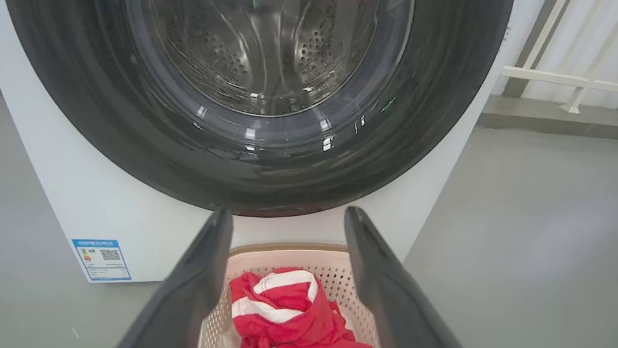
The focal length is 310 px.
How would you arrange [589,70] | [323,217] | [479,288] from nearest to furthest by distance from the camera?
[323,217] → [479,288] → [589,70]

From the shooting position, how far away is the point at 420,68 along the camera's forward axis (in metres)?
0.40

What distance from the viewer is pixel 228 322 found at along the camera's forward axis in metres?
0.46

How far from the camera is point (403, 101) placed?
1.377 feet

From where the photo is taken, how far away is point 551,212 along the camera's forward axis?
1077 mm

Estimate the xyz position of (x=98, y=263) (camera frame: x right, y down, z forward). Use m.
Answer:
(-0.348, 0.148, 0.484)

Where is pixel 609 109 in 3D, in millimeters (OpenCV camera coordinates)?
(1571, -338, 1595)

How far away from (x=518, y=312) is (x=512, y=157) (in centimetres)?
82.3

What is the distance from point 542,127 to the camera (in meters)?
1.55

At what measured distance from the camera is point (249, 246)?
1.678ft

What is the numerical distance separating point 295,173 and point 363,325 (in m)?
0.29

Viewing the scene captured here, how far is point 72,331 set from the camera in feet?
1.48

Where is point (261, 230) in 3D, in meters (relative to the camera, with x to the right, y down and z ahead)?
(-0.084, 0.100, 0.538)

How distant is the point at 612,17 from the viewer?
4.284 feet

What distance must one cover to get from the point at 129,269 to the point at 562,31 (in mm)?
1818

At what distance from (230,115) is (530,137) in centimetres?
161.3

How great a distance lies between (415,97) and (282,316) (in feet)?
1.12

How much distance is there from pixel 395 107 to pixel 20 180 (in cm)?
80.6

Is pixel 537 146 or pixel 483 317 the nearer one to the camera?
pixel 483 317

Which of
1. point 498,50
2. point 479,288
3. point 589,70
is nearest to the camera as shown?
point 498,50

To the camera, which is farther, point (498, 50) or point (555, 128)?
point (555, 128)

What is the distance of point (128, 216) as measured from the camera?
43.9 centimetres

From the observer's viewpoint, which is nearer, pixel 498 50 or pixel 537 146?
pixel 498 50
